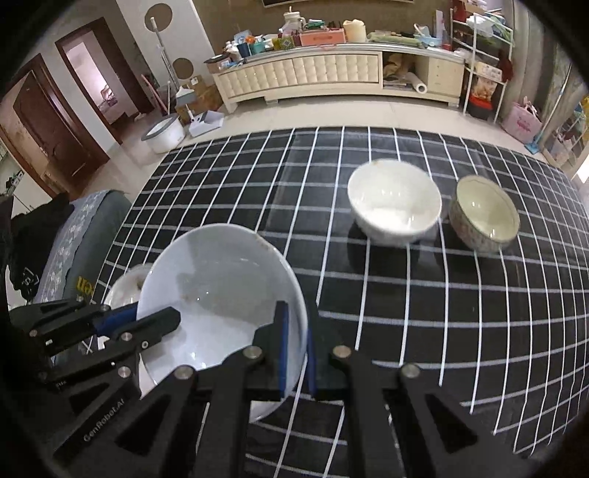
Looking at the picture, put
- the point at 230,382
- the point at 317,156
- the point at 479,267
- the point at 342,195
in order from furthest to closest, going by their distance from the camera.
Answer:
the point at 317,156
the point at 342,195
the point at 479,267
the point at 230,382

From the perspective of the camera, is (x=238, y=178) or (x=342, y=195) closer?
(x=342, y=195)

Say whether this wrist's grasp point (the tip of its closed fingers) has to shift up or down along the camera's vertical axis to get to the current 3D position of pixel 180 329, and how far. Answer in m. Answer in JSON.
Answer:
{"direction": "down", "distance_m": 0.020}

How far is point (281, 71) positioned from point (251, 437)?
1.677 metres

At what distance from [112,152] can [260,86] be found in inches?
86.41

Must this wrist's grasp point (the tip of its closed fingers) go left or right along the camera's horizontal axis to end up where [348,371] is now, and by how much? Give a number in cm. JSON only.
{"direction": "right", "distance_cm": 1.7}

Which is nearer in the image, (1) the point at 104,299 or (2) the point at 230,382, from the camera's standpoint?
(2) the point at 230,382

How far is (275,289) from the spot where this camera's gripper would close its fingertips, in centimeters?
1.9

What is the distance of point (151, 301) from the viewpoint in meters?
0.124

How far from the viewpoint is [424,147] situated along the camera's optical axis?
33.0 centimetres

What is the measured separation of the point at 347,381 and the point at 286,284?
63 mm

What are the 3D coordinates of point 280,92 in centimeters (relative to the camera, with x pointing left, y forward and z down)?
(9.9, 128.1, -108.7)

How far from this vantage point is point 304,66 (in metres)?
1.081

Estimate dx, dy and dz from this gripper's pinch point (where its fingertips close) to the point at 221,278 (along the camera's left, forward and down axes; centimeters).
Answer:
(5.3, 2.1, -1.6)

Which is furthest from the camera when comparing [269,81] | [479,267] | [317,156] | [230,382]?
[269,81]

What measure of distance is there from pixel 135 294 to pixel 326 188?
1.071 feet

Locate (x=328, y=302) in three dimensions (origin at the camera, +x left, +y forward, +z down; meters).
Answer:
(-0.037, 0.243, 0.058)

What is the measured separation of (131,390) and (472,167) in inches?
19.39

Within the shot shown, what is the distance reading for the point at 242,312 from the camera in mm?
149

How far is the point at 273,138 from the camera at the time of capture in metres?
0.415

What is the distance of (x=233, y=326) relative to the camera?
0.147 meters

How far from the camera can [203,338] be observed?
0.463 feet

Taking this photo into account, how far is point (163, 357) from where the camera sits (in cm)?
12.0

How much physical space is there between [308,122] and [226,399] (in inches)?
54.14

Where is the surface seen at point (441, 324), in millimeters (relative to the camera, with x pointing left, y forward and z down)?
(-162, 201, 82)

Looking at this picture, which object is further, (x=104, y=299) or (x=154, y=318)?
(x=104, y=299)

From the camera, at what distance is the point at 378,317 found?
0.222m
